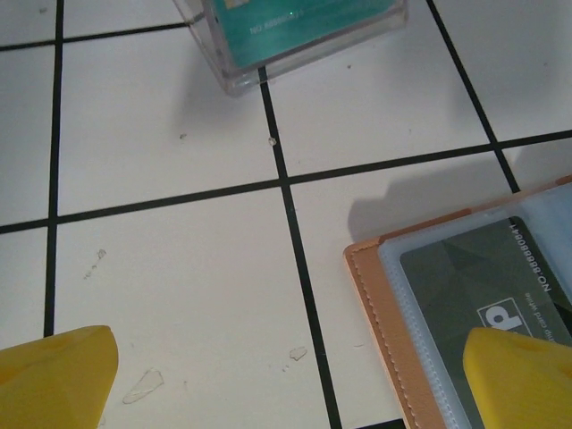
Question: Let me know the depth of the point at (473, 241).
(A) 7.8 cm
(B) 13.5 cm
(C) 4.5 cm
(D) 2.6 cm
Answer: B

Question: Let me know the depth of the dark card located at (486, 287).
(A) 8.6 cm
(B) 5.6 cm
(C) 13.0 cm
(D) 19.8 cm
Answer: C

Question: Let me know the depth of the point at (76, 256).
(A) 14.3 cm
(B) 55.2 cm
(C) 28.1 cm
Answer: A

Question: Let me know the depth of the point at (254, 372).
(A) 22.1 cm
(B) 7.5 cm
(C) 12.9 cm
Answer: C

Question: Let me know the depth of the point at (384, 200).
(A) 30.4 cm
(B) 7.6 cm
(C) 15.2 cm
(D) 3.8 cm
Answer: C

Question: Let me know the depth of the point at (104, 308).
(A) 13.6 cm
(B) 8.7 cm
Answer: A

